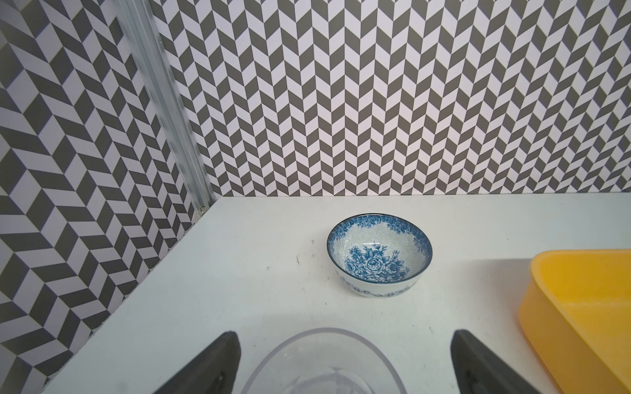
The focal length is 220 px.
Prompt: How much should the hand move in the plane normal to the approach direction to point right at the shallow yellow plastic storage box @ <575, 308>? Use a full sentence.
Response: It's 0.262 metres to the right and 0.107 metres down in the gripper's frame.

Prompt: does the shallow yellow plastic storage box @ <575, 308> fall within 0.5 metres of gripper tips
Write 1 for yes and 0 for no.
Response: 1

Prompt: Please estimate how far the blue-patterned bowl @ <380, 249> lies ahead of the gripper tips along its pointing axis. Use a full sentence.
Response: The forward distance from the fingertips along the gripper's axis to the blue-patterned bowl @ <380, 249> is 0.190 metres.

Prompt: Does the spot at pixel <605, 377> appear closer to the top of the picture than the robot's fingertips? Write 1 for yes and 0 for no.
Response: 0.

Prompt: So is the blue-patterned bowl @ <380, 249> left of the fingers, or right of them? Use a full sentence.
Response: In this image, the blue-patterned bowl @ <380, 249> sits on the gripper's right.

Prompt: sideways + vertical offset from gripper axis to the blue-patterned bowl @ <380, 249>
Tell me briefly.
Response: It's 0.079 metres to the right and 0.109 metres down.

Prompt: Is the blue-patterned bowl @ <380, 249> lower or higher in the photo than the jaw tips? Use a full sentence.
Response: The blue-patterned bowl @ <380, 249> is higher in the photo.

